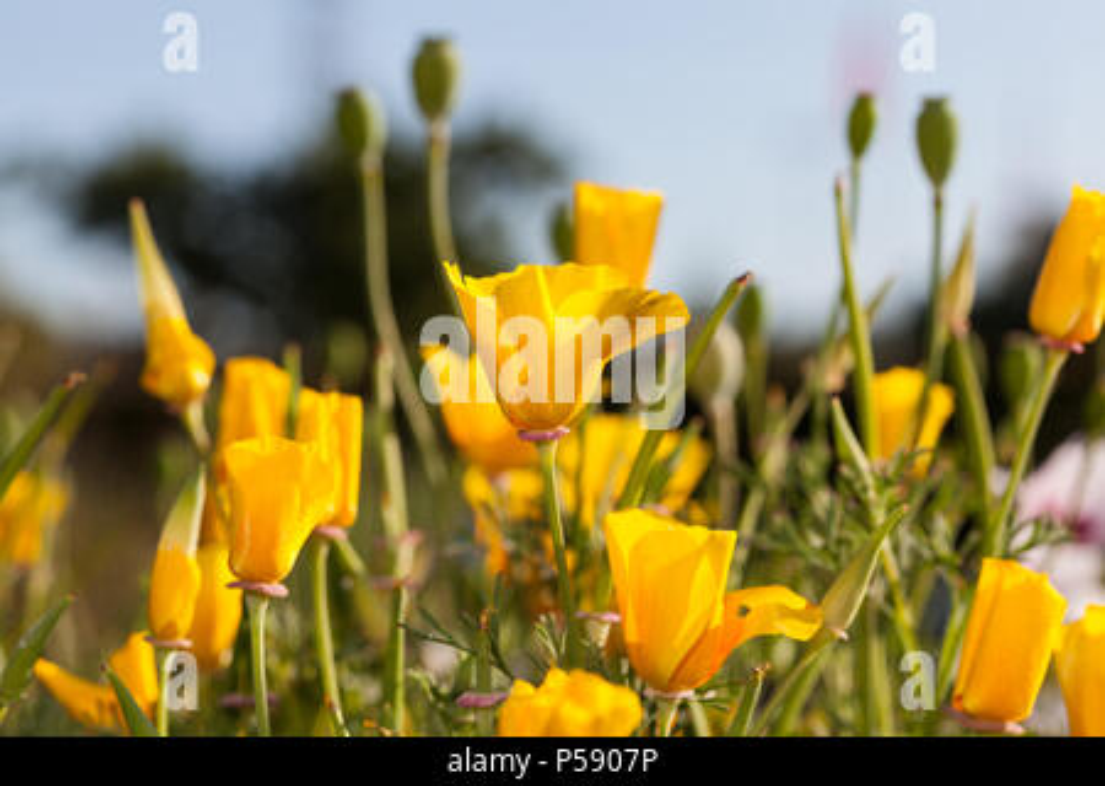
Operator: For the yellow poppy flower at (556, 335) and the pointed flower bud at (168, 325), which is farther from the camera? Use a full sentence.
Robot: Between the yellow poppy flower at (556, 335) and the pointed flower bud at (168, 325), the greater distance from the camera belongs to the pointed flower bud.
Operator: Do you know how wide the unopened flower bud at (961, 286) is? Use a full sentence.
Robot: The span of the unopened flower bud at (961, 286) from edge to edge is 0.8 cm.
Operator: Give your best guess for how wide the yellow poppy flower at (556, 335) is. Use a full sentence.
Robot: A grasp on the yellow poppy flower at (556, 335) requires a jaw opening of about 4.3 cm.
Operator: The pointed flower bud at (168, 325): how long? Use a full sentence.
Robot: From one end to the other, the pointed flower bud at (168, 325) is roughly 5.2 cm.
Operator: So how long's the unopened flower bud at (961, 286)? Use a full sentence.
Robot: At its longest, the unopened flower bud at (961, 286) measures roughly 3.0 cm.
